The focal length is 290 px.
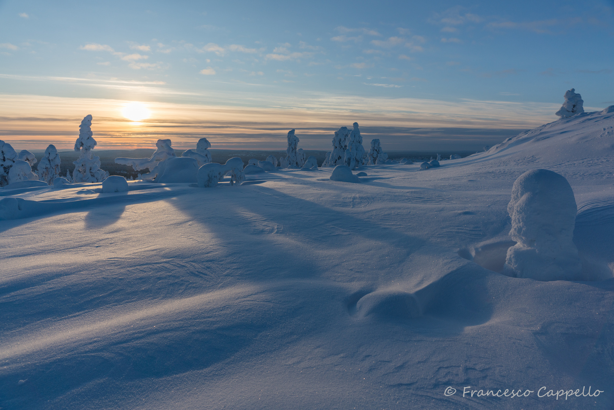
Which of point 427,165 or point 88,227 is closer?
point 88,227

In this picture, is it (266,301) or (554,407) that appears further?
(266,301)

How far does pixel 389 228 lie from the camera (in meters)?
5.45

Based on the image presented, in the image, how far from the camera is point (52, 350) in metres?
2.43

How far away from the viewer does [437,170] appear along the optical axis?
61.5ft

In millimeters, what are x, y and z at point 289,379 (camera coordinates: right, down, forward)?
(-136, 1329, 2197)

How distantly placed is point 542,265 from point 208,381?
3921 mm

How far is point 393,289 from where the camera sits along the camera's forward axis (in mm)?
3496

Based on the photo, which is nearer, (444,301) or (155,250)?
(444,301)

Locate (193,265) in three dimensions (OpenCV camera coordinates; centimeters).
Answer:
(-165, 88, 418)

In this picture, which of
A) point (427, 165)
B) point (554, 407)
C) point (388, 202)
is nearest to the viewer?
point (554, 407)

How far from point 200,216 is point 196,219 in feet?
0.74

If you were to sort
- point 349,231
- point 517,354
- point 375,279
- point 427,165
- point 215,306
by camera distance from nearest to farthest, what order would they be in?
point 517,354 → point 215,306 → point 375,279 → point 349,231 → point 427,165

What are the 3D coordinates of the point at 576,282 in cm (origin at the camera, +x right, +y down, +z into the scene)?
(301, 87, 323)

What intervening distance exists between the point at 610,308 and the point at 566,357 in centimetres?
91

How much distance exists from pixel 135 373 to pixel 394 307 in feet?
7.95

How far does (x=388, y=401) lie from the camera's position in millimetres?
2021

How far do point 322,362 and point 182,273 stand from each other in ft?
8.09

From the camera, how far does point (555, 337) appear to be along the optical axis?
8.30 feet

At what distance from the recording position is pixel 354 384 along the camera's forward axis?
2.17 m

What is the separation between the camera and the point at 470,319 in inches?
120

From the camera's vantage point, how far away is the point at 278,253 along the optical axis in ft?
14.9

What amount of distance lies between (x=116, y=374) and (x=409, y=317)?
268 centimetres
